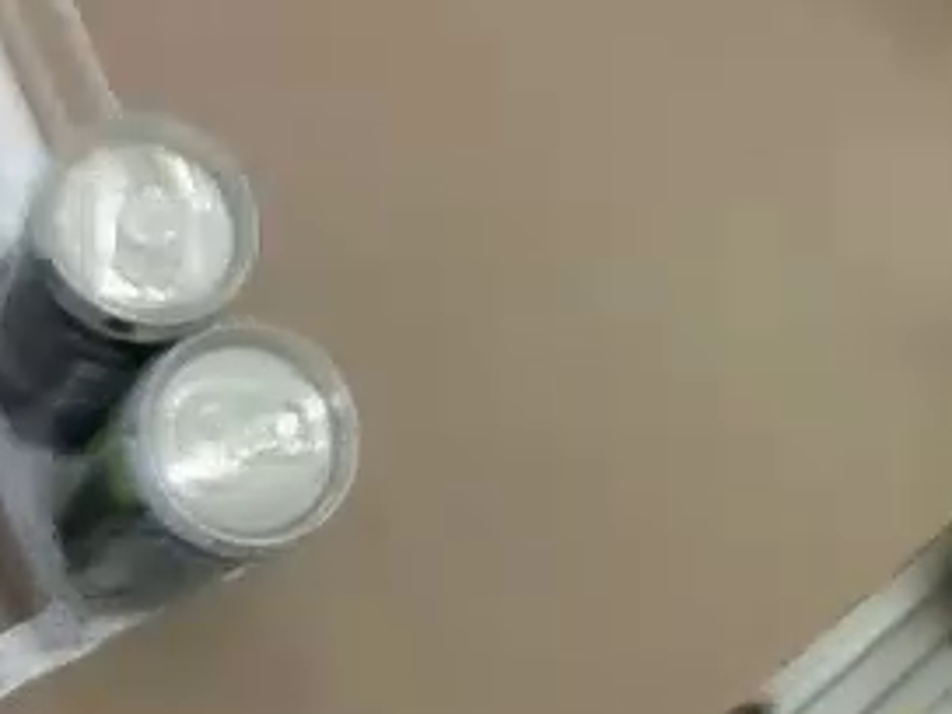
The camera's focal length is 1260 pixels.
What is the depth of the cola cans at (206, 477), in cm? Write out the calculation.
Physical size ≈ 5.1 cm
Edge pixels: (157, 363), (244, 565)
Size in the image = sqrt((244 - 157)^2 + (565 - 363)^2) = 220 px
Depth = focal length * physical size / size in the image = 1260 * 5.1 / 220 = 29.2 cm
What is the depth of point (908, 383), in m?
0.628
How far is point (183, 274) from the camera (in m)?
0.293
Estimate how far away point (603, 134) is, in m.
0.566
